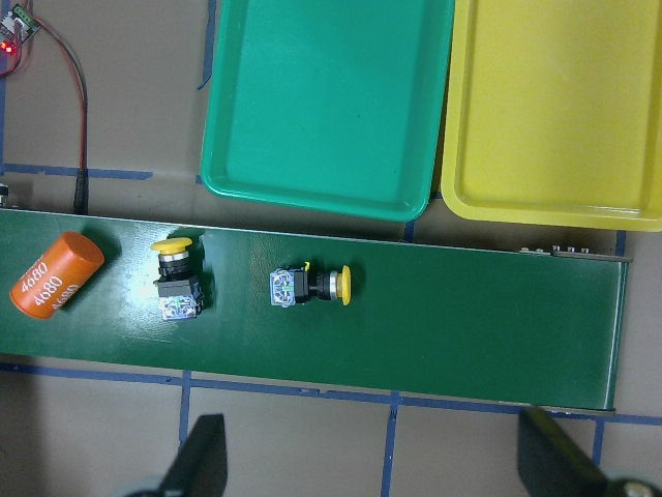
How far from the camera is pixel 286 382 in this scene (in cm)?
56.0

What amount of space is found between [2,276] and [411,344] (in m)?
0.428

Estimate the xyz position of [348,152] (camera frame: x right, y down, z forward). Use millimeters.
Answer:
(17, -109, 547)

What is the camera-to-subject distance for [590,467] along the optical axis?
11.1 centimetres

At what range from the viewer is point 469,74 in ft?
1.753

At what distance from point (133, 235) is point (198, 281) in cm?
8.1

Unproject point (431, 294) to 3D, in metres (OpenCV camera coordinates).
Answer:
(0.099, 0.046, 0.481)

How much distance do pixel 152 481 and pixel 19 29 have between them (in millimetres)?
551

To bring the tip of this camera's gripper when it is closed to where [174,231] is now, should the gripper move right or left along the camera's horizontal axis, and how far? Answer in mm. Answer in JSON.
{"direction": "left", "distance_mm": 174}

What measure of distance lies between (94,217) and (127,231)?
0.121 ft

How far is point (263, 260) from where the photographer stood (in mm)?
486

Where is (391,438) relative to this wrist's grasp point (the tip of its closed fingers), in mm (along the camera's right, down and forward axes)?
(56, 163, 398)

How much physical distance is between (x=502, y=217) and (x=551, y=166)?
3.52 inches

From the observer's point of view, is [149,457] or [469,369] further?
[149,457]

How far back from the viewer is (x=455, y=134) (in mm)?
515

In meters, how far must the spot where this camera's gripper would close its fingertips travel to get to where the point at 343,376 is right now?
0.335

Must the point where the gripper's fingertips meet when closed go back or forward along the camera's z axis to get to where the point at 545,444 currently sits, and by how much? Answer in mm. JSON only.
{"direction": "back", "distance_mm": 34}

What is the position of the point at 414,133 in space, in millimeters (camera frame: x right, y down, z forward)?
(91, -130, 540)

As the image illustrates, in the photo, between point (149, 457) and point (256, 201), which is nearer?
point (256, 201)

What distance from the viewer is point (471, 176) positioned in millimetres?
542

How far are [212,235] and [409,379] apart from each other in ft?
0.807

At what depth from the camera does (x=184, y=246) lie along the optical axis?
48.5cm

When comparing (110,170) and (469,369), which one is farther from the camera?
(110,170)

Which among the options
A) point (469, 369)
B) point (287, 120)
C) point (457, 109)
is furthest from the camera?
point (287, 120)

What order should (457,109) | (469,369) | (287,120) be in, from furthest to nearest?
1. (287,120)
2. (457,109)
3. (469,369)

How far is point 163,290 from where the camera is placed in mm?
481

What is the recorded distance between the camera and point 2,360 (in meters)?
0.573
